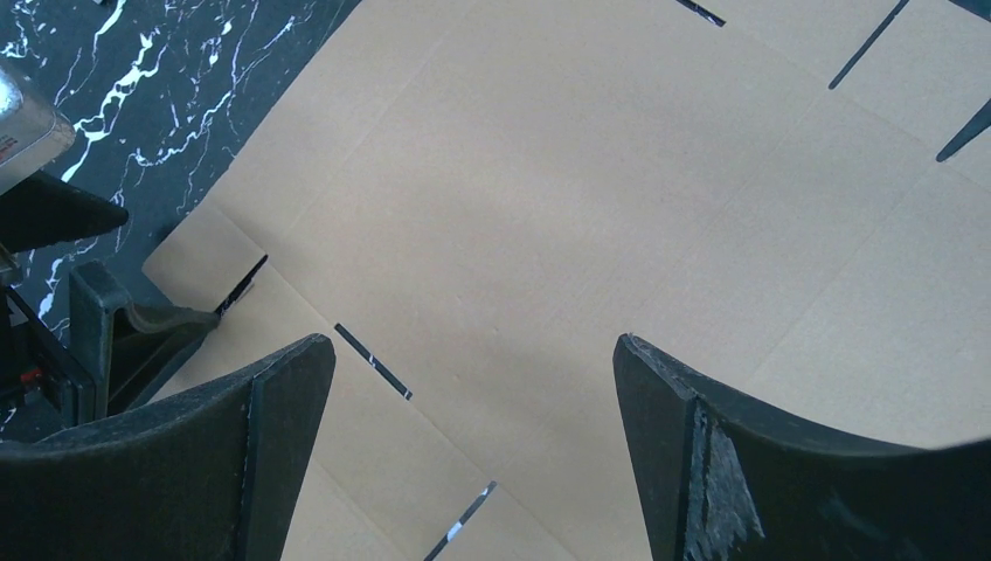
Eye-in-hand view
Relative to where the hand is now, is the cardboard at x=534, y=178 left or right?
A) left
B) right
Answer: B)
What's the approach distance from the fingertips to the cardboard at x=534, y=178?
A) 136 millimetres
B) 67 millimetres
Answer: A)
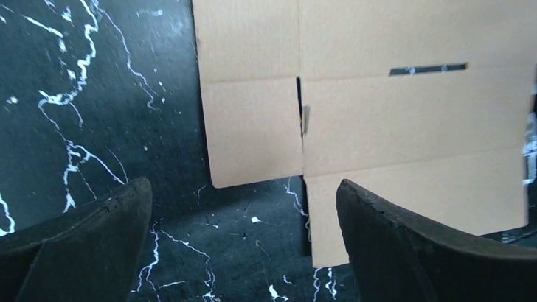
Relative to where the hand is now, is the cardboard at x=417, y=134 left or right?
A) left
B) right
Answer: B)
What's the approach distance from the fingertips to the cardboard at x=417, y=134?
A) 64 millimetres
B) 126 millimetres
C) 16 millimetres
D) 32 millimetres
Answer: A)
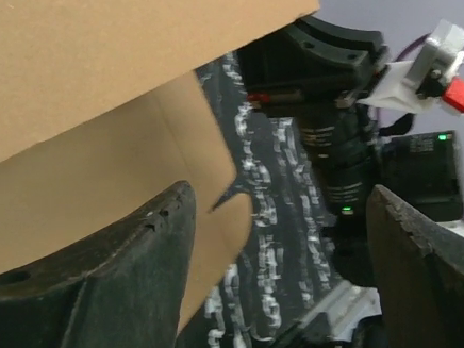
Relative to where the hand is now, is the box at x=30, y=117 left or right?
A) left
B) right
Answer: A)
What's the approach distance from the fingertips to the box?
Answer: 15 millimetres.
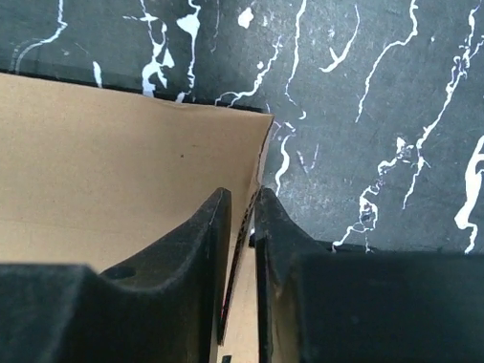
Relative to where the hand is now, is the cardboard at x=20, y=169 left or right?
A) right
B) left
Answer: B)
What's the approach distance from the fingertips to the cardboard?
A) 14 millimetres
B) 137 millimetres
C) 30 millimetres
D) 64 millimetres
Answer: A)
